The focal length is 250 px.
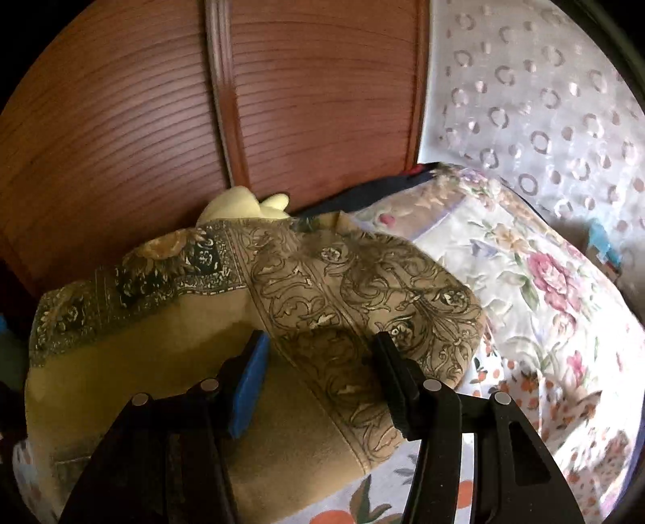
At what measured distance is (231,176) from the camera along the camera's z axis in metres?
0.479

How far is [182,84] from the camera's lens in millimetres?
295

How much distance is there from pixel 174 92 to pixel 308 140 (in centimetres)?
34.8

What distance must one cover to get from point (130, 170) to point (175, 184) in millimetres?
102

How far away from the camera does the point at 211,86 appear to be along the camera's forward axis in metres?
0.331

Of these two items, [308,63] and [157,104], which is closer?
[157,104]

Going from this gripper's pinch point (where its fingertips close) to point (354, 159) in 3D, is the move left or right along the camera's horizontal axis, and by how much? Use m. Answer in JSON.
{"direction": "right", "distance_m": 0.098}

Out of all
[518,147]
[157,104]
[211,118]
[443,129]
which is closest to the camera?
[157,104]

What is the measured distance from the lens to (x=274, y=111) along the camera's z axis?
1.503ft

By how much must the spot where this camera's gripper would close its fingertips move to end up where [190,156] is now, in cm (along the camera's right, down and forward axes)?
(-24.9, -26.6, 27.0)

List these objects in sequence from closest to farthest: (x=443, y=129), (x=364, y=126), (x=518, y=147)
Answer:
1. (x=364, y=126)
2. (x=518, y=147)
3. (x=443, y=129)

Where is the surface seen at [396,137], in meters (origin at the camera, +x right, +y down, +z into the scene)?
(0.254, -0.471, 0.739)

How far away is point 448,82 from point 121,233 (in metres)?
1.868

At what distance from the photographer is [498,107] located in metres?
1.005

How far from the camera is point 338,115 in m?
0.561

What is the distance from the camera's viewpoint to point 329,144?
23.96 inches

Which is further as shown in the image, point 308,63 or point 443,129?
point 443,129

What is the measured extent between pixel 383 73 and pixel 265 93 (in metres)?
0.380

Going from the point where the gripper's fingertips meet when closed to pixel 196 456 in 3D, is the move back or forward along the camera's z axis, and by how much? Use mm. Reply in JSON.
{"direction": "back", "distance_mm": 85}

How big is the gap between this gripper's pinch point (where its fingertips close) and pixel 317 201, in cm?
63.7

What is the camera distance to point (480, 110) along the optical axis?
3.644ft

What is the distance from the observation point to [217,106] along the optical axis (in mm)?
363

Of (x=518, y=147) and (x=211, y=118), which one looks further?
(x=518, y=147)

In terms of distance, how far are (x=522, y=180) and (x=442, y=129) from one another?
0.652 m

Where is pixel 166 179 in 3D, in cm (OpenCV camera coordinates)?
(-29.3, -18.6, 39.3)

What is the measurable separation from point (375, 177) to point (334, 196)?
18.5 cm

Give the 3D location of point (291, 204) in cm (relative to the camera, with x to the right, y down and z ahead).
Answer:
(-7.9, -19.4, 65.8)
